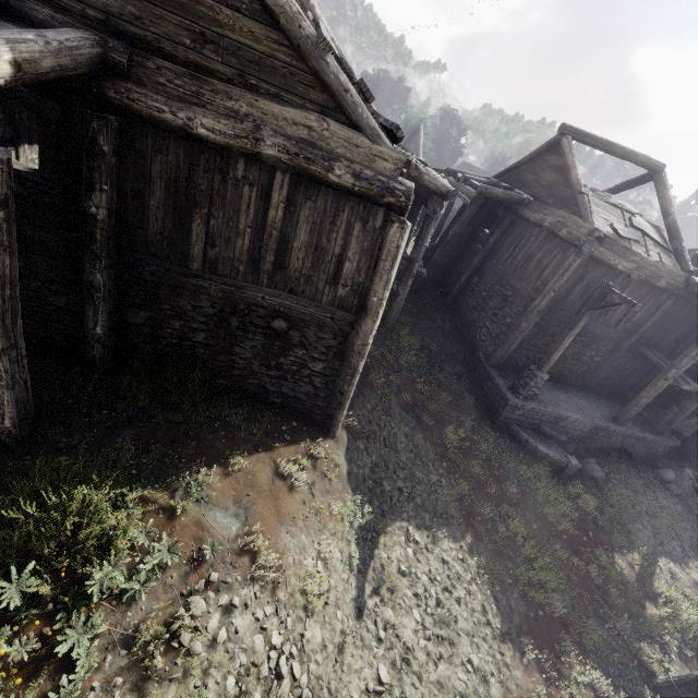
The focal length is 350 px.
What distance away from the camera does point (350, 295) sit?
6660 millimetres

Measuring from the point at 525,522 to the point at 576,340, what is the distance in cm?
794

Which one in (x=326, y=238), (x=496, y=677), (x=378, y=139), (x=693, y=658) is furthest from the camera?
(x=693, y=658)

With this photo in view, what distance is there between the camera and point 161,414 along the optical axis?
20.5 feet

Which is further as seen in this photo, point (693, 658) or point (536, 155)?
point (536, 155)

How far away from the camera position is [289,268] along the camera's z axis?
6348 millimetres

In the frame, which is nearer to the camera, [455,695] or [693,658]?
[455,695]

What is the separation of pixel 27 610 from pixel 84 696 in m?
1.11

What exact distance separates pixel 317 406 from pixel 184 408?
276 cm

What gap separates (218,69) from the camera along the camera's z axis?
4.96 metres

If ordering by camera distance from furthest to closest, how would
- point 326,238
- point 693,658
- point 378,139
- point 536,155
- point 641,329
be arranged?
point 536,155
point 641,329
point 693,658
point 326,238
point 378,139

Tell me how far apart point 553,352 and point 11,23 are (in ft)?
47.5

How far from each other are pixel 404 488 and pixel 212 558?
5.93 metres

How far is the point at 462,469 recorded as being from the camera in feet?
36.3

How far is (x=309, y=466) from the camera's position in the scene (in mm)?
7238

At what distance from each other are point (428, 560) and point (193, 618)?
5949 millimetres

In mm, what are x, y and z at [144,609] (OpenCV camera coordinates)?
(-2472, 3144, 4219)

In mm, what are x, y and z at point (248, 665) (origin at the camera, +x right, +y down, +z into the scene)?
(-1287, 4043, 4453)

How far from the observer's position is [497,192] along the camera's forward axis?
15.3 meters

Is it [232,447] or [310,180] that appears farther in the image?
[232,447]

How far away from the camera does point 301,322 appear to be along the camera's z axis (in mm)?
6930

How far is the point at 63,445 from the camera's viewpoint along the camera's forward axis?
5.38 metres

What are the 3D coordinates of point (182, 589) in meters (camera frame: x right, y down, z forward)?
(-2.16, 3.13, 4.54)
